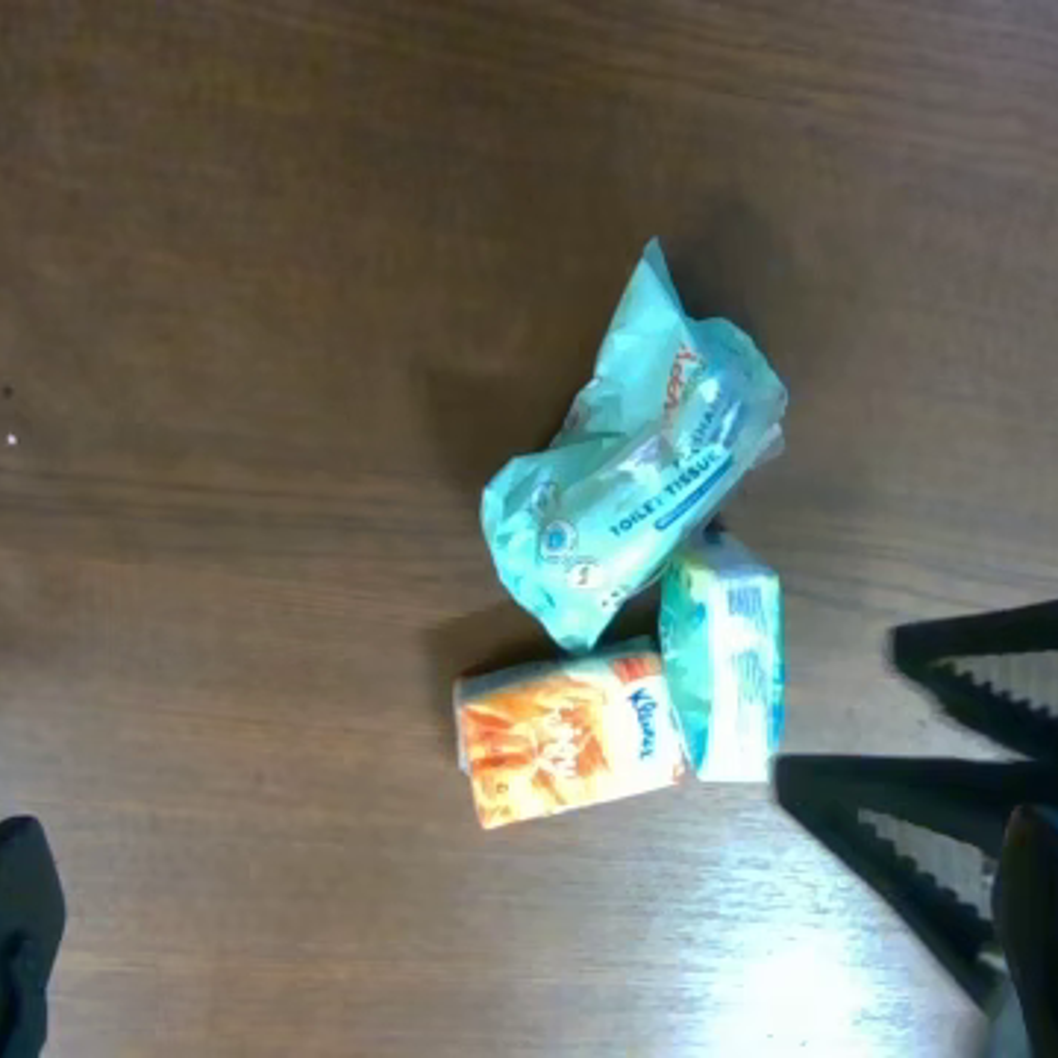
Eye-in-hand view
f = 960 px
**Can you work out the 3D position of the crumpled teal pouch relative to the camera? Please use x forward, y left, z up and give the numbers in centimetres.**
(29.4, -2.8, 1.4)

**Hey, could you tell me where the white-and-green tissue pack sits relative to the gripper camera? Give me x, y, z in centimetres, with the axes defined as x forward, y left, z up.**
(30.5, -6.1, -4.6)

